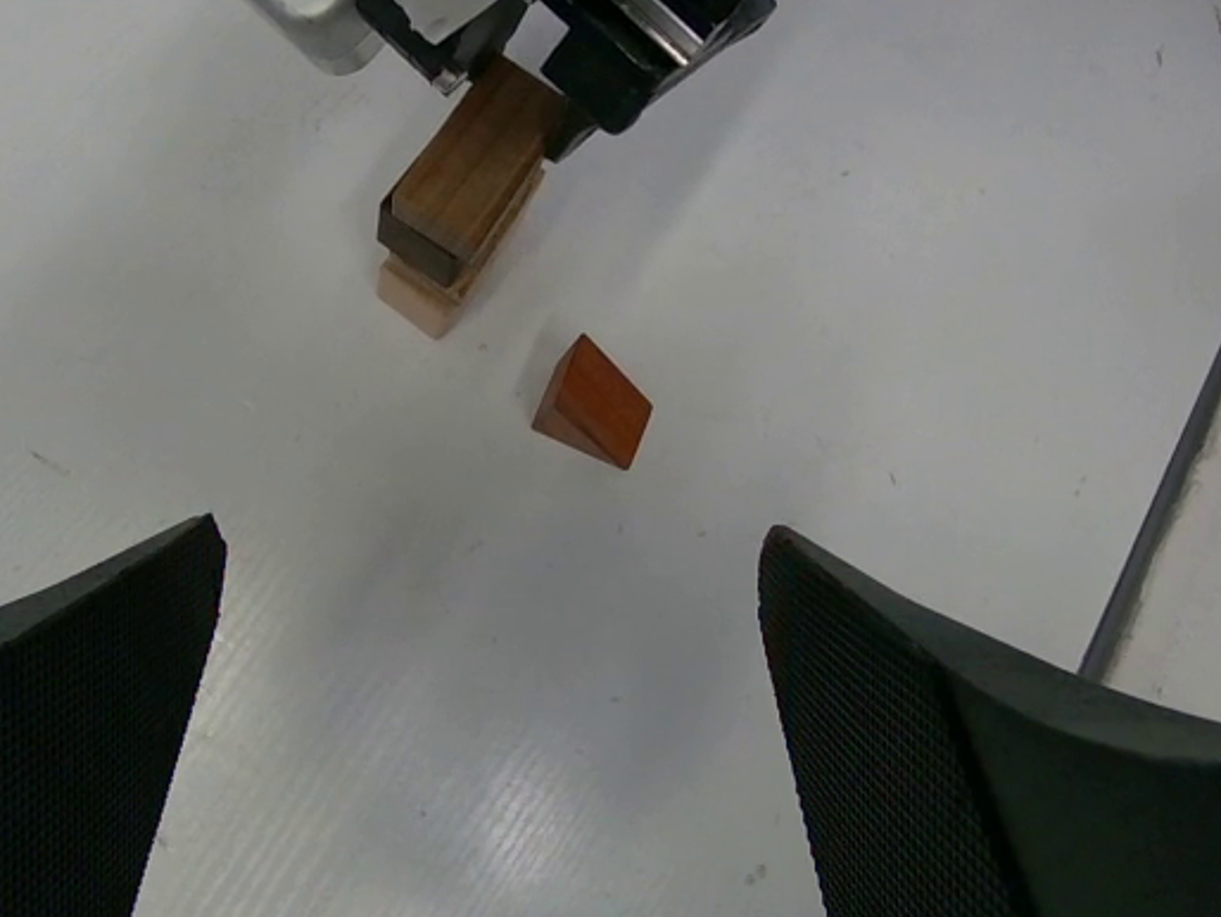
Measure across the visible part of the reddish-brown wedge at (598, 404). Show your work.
Actual size: about 3.4 cm
Endpoints: (578, 451), (615, 366)
Apparent size = sqrt((615 - 578)^2 + (451 - 366)^2) = 93 px
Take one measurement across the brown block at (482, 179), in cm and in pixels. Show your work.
Actual size: about 3.2 cm
Endpoints: (430, 140), (516, 204)
Apparent size = sqrt((516 - 430)^2 + (204 - 140)^2) = 107 px
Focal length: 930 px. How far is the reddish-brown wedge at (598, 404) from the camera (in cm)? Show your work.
Depth = focal length * actual size / apparent size = 930 * 3.4 / 93 = 34.0 cm
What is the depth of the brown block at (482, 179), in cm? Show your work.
Depth = focal length * actual size / apparent size = 930 * 3.2 / 107 = 27.8 cm
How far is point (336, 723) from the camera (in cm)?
32.5
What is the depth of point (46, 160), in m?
0.344
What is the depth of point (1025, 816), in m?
0.069
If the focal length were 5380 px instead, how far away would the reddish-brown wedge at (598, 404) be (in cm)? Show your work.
Depth = focal length * actual size / apparent size = 5380 * 3.4 / 93 = 196.7 cm
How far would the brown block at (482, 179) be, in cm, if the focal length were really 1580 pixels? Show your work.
Depth = focal length * actual size / apparent size = 1580 * 3.2 / 107 = 47.3 cm
